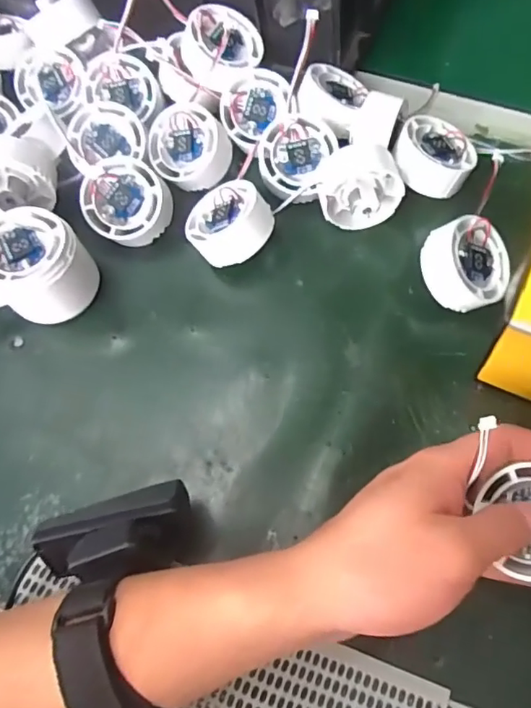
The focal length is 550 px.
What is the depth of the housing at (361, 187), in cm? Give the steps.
Endpoints: (317, 187), (405, 187)
Actual span ≈ 6.0 cm
Apparent span = 405 − 317 = 88 px
Distance = focal length × actual span ÷ apparent span = 550 × 6.0 ÷ 88 = 37.5 cm
